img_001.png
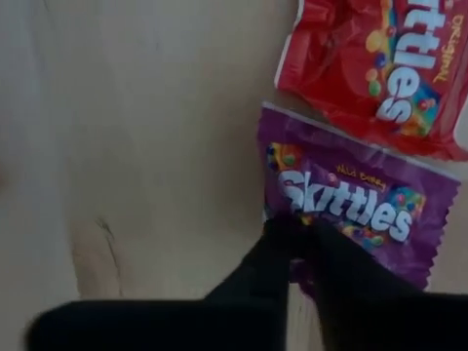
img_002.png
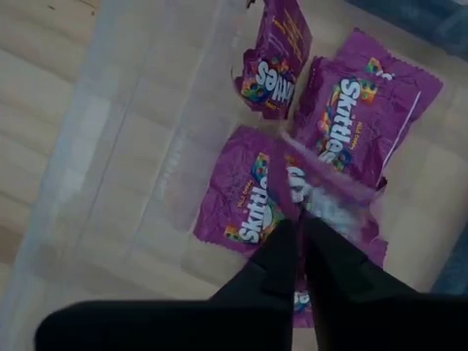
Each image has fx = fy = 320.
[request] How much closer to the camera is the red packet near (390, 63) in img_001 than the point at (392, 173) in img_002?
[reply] 5.2 in
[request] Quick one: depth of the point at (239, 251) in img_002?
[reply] ~9.0 in
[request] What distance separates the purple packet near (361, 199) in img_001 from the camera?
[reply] ~4.0 in
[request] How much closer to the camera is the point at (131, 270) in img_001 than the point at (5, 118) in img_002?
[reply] 4.8 in
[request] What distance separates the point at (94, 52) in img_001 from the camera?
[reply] ~3.9 in
